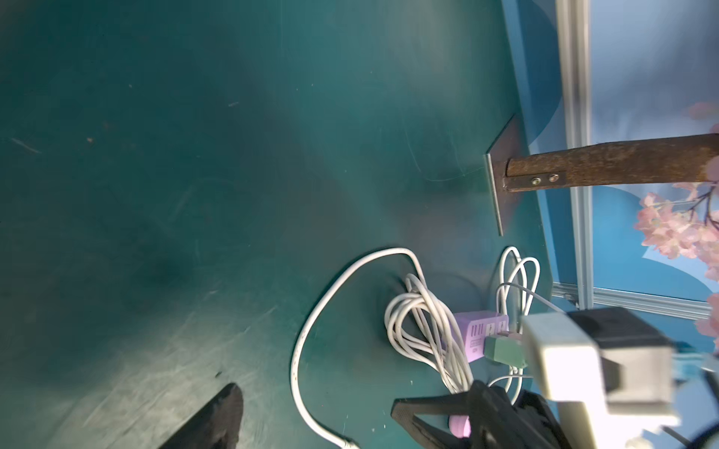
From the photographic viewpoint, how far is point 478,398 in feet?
0.271

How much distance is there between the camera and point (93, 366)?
0.106 meters

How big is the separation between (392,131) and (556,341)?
18.0 centimetres

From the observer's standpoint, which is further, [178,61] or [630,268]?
[630,268]

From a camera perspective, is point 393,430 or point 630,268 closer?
point 393,430

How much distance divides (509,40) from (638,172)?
0.245 metres

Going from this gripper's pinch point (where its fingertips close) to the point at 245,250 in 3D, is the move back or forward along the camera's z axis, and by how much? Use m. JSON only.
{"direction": "forward", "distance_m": 0.049}

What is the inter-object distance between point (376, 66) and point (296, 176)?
115 mm

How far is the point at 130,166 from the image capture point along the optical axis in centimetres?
10.9

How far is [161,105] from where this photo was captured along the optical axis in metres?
0.114

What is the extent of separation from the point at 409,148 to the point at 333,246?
122mm

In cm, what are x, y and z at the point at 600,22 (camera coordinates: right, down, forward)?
(32.6, -27.6, 33.5)

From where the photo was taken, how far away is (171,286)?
0.122 meters

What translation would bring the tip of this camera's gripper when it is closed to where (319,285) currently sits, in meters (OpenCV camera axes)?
(-0.026, -0.023, 0.086)

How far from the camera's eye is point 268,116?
147mm

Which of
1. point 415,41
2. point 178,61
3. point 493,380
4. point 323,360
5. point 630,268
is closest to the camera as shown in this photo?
point 178,61

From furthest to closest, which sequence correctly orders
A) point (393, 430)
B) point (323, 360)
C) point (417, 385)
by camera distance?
1. point (417, 385)
2. point (393, 430)
3. point (323, 360)

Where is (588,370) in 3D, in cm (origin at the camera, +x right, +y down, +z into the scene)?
(9.5, 4.8, 10.1)

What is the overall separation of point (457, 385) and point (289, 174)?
24.6cm

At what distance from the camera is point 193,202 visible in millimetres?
125

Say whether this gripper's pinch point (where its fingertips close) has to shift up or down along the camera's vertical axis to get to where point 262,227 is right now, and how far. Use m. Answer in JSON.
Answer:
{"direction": "up", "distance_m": 0.059}

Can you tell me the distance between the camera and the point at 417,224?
0.257 meters

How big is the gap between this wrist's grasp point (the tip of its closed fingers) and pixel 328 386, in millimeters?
113

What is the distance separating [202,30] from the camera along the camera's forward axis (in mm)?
122

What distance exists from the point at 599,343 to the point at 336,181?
0.531ft

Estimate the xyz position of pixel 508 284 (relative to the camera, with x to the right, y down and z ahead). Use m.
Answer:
(0.275, 0.068, 0.449)
